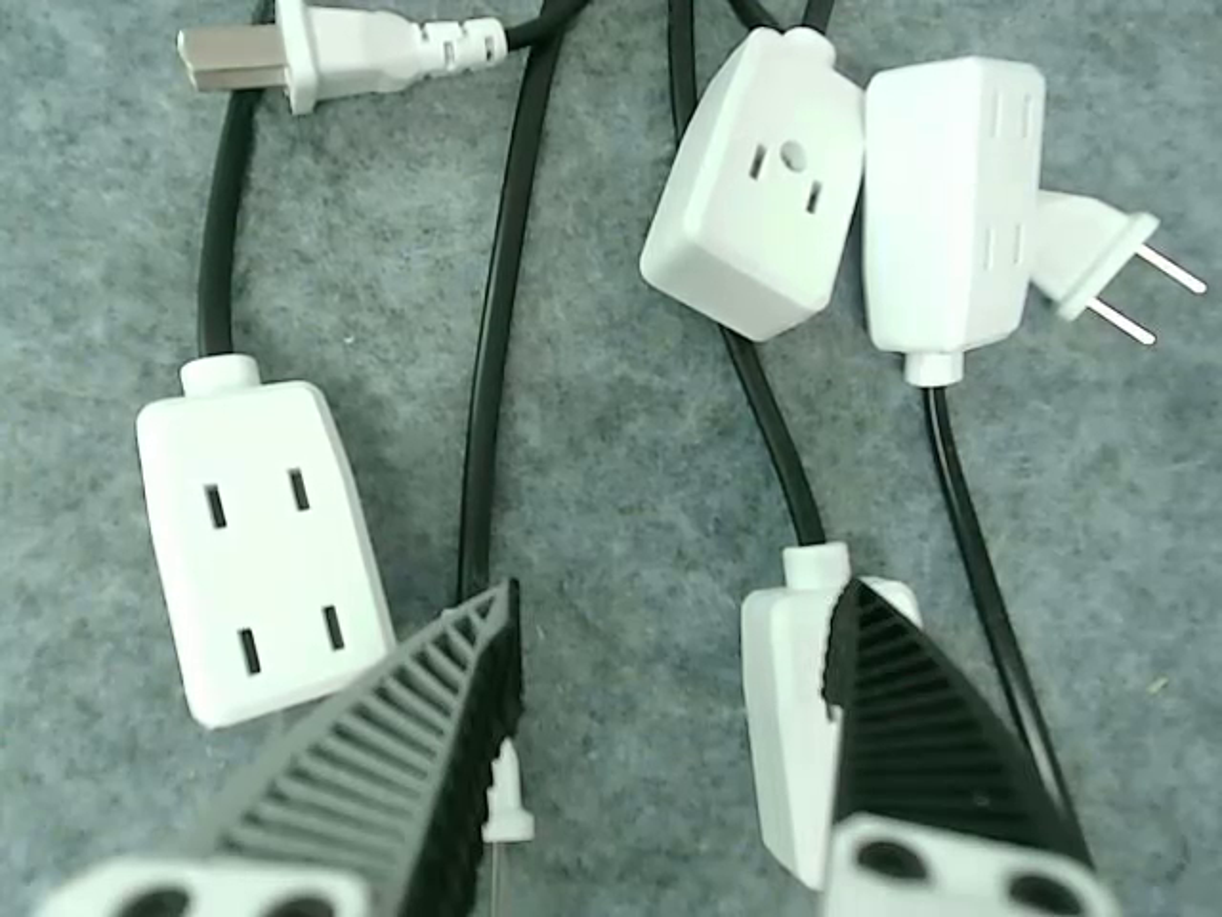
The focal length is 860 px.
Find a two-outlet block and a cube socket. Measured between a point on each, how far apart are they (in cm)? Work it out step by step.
Two-outlet block: at (258, 545), depth ≈ 12.9 cm
Cube socket: at (764, 182), depth ≈ 14.8 cm
Gap in the image plane ≈ 9.9 cm
Depth gap = 14.8 - 12.9 = 1.9 cm
Straight-line distance = √(gap in the image plane² + depth gap²) = √(9.9² + 1.9²) = 10.1 cm
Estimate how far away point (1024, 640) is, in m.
0.178
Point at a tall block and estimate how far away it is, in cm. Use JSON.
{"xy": [955, 182], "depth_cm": 15.1}
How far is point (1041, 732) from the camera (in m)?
0.173
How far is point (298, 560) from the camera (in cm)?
13.0
